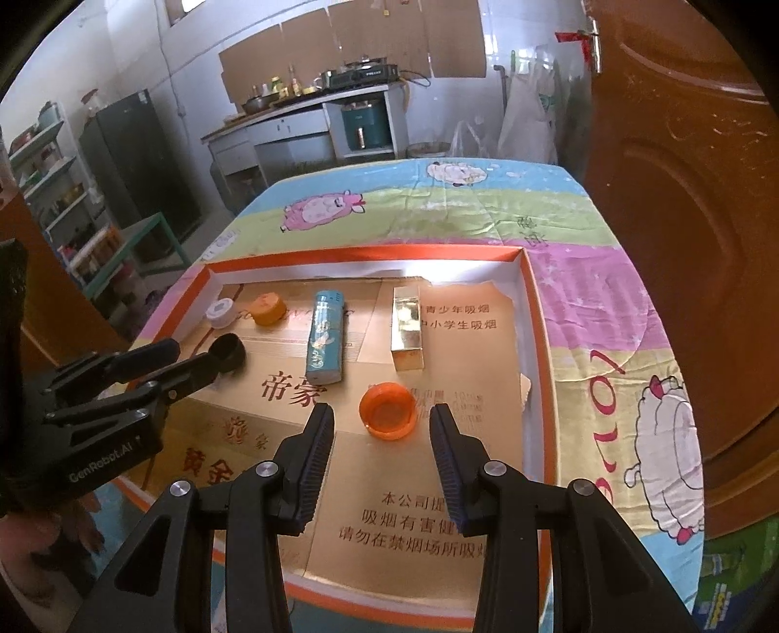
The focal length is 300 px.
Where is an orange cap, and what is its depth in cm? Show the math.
Pixel: (388, 410)
Edges: (358, 411), (417, 411)
Size in pixels = 417 − 358 = 59 px
Real size ≈ 3.2 cm
Distance from the camera = focal length × real size / size in pixels = 300 × 3.2 / 59 = 16.3 cm
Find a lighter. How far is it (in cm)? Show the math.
Pixel: (325, 336)
Edges: (309, 337), (344, 338)
Size in pixels = √((344 − 309)² + (338 − 337)²) = 35 px
Real size ≈ 2.4 cm
Distance from the camera = focal length × real size / size in pixels = 300 × 2.4 / 35 = 20.6 cm
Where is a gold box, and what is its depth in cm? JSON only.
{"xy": [407, 327], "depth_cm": 18.0}
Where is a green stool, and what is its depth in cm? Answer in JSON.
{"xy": [172, 235], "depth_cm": 123.4}
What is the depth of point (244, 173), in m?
1.605
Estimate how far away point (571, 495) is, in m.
0.062
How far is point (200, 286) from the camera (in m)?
0.262
